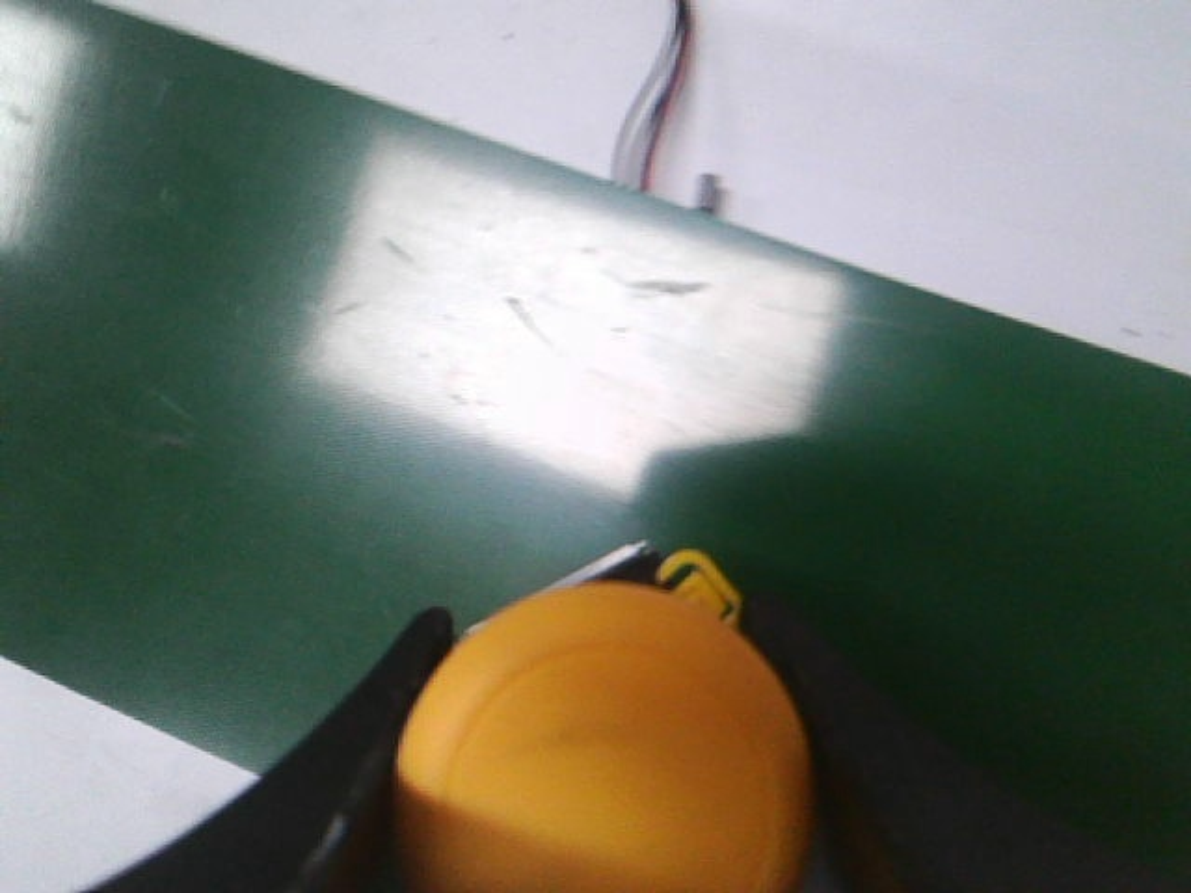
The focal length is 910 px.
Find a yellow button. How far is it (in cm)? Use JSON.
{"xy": [605, 743], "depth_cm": 7.7}
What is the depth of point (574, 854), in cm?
7.4
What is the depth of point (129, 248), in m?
0.204
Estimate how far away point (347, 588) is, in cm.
19.4
